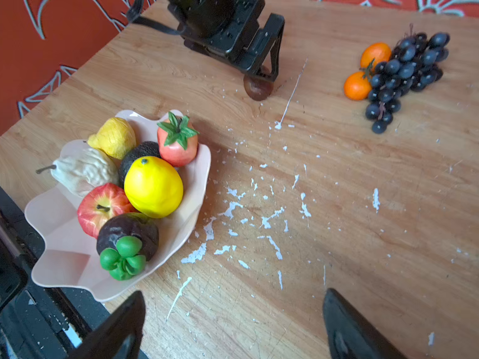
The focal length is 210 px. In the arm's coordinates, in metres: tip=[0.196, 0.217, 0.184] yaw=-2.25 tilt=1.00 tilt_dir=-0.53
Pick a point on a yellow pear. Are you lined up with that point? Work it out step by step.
Yellow pear: at (114, 139)
Where the gripper would land, going straight down: (266, 303)
Gap right in the picture ≈ -0.190 m
Gap up in the picture ≈ 0.190 m
Picture right, in the arm's axes = (cos(yaw), sin(yaw)) = (cos(-2.25), sin(-2.25)) = (-0.628, -0.778)
Picture up, in the arm's axes = (-sin(yaw), cos(yaw)) = (0.778, -0.628)
Move = gap right * picture right + gap up * picture up = -0.190 * (-0.628, -0.778) + 0.190 * (0.778, -0.628) = (0.267, 0.029) m
New position = tip + move = (0.196, 0.217) + (0.267, 0.029) = (0.463, 0.246) m
Length of the move = sqrt(0.267^2 + 0.029^2) = 0.269 m
Lined up (within 0.02 m)? 0.269 >= 0.02, so no
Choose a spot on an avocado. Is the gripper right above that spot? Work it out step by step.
Avocado: at (147, 149)
Where the gripper would land, going straight down: (266, 303)
Gap right in the picture ≈ -0.149 m
Gap up in the picture ≈ 0.182 m
Picture right, in the arm's axes = (cos(yaw), sin(yaw)) = (cos(-2.25), sin(-2.25)) = (-0.628, -0.778)
Picture up, in the arm's axes = (-sin(yaw), cos(yaw)) = (0.778, -0.628)
Move = gap right * picture right + gap up * picture up = -0.149 * (-0.628, -0.778) + 0.182 * (0.778, -0.628) = (0.235, 0.002) m
New position = tip + move = (0.196, 0.217) + (0.235, 0.002) = (0.431, 0.219) m
Length of the move = sqrt(0.235^2 + 0.002^2) = 0.235 m
Lined up (within 0.02 m)? 0.235 >= 0.02, so no
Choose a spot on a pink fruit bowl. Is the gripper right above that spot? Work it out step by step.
Pink fruit bowl: at (68, 266)
Where the gripper would land, going straight down: (266, 303)
Gap right in the picture ≈ -0.233 m
Gap up in the picture ≈ 0.038 m
Picture right, in the arm's axes = (cos(yaw), sin(yaw)) = (cos(-2.25), sin(-2.25)) = (-0.628, -0.778)
Picture up, in the arm's axes = (-sin(yaw), cos(yaw)) = (0.778, -0.628)
Move = gap right * picture right + gap up * picture up = -0.233 * (-0.628, -0.778) + 0.038 * (0.778, -0.628) = (0.176, 0.157) m
New position = tip + move = (0.196, 0.217) + (0.176, 0.157) = (0.372, 0.374) m
Length of the move = sqrt(0.176^2 + 0.157^2) = 0.236 m
Lined up (within 0.02 m)? 0.236 >= 0.02, so no
